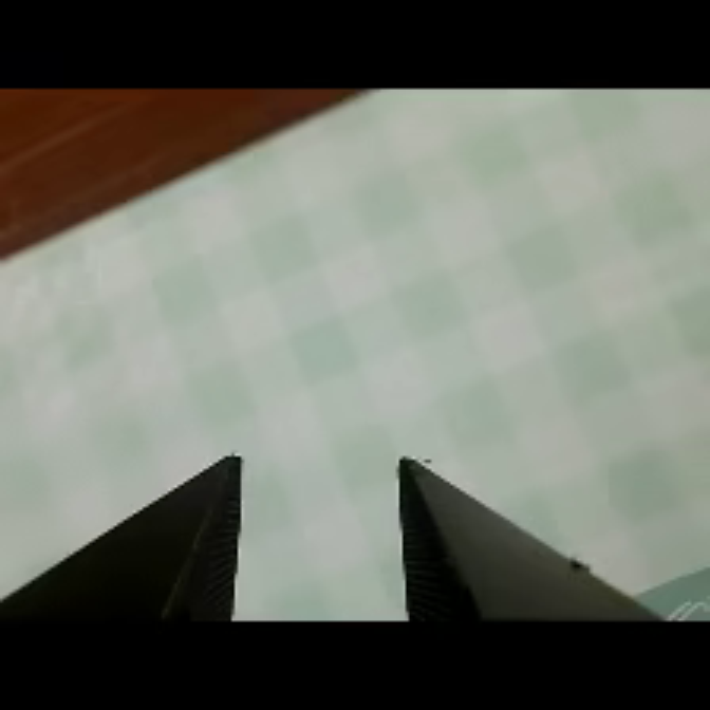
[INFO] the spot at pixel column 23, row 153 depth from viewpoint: 56.0 cm.
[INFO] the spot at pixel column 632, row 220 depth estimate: 48.5 cm.
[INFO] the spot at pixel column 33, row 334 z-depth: 54.3 cm.
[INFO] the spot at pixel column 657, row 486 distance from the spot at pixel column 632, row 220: 16.8 cm.
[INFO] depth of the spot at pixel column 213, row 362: 52.2 cm.
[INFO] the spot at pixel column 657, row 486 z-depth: 46.8 cm.
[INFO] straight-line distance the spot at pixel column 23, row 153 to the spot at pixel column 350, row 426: 31.5 cm.
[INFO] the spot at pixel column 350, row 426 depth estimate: 50.3 cm.
